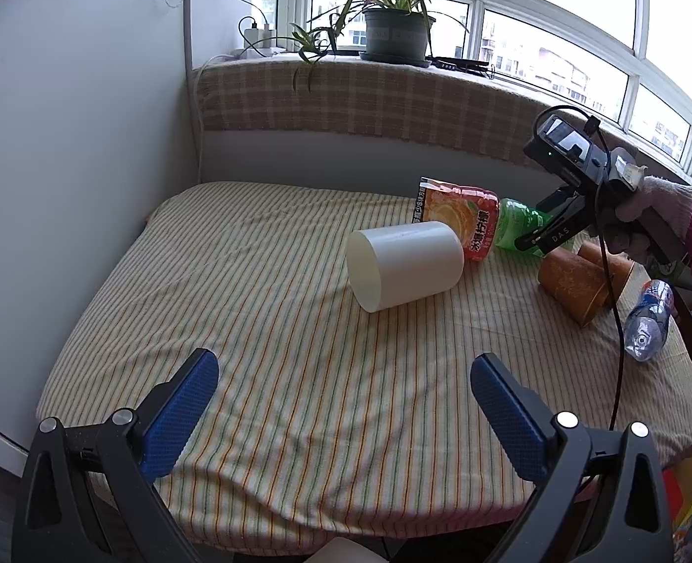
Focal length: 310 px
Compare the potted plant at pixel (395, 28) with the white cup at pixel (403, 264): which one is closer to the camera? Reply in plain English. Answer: Between the white cup at pixel (403, 264) and the potted plant at pixel (395, 28), the nearer to the camera turns out to be the white cup.
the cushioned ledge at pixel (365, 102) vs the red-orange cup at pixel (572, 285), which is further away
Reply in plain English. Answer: Of the cushioned ledge at pixel (365, 102) and the red-orange cup at pixel (572, 285), the camera is farther from the cushioned ledge.
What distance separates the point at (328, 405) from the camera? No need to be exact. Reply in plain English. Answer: The point at (328, 405) has a depth from the camera of 217mm.
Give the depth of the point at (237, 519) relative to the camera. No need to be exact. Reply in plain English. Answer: The camera is separated from the point at (237, 519) by 147mm.
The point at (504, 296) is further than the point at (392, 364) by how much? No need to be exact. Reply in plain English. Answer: Relative to the camera, the point at (504, 296) is deeper than the point at (392, 364) by 65mm.
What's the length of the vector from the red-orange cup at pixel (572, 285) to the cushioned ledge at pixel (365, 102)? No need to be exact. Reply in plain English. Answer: The direct distance between the red-orange cup at pixel (572, 285) and the cushioned ledge at pixel (365, 102) works out to 417mm.
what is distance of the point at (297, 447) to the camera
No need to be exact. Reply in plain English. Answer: The point at (297, 447) has a depth from the camera of 190mm.
